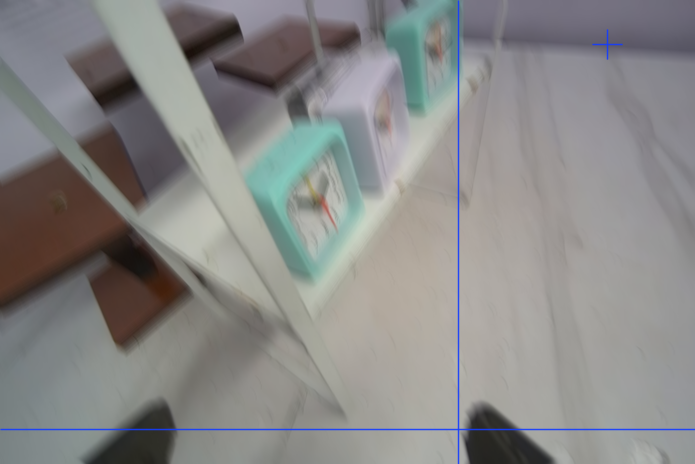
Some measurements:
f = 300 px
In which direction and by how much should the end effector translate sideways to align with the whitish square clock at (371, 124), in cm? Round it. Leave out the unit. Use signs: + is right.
+3

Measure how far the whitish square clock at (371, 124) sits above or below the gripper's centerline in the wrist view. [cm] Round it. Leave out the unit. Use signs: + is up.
+7

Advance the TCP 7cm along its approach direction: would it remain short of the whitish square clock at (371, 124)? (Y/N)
Y

